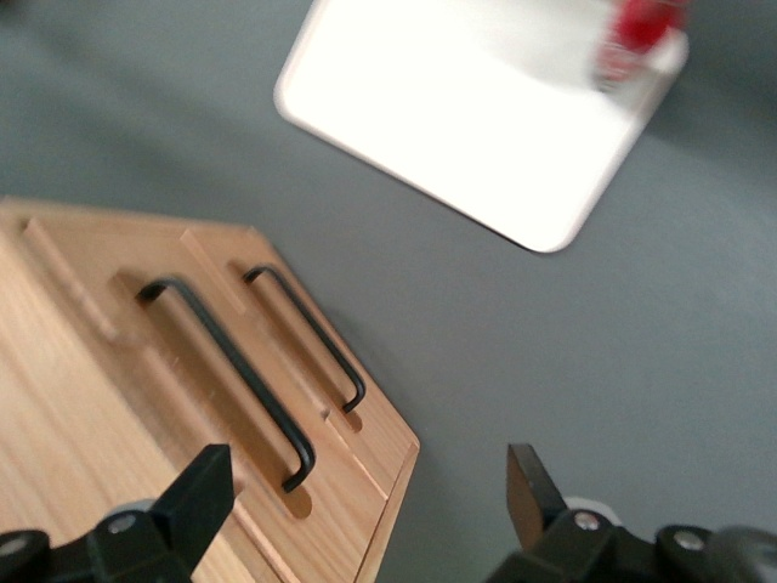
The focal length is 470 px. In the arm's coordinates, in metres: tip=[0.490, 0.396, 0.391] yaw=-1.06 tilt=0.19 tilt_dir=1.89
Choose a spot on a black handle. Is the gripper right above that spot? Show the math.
Black handle: pixel (158, 286)
Spot straight below the gripper: (451, 304)
Error right in the picture ~ -0.179 m
Error up in the picture ~ 0.045 m
Picture right, in the arm's axes = (cos(yaw), sin(yaw)) = (cos(-1.06), sin(-1.06)) = (0.489, -0.872)
Picture up, in the arm's axes = (-sin(yaw), cos(yaw)) = (0.872, 0.489)
Move = error right * picture right + error up * picture up = -0.179 * (0.489, -0.872) + 0.045 * (0.872, 0.489) = (-0.048, 0.178) m
New position = tip + move = (0.490, 0.396) + (-0.048, 0.178) = (0.442, 0.574) m
Length of the move = sqrt((-0.048)**2 + 0.178**2) = 0.184 m
Lined up (within 0.02 m)? 0.184 >= 0.02, so no
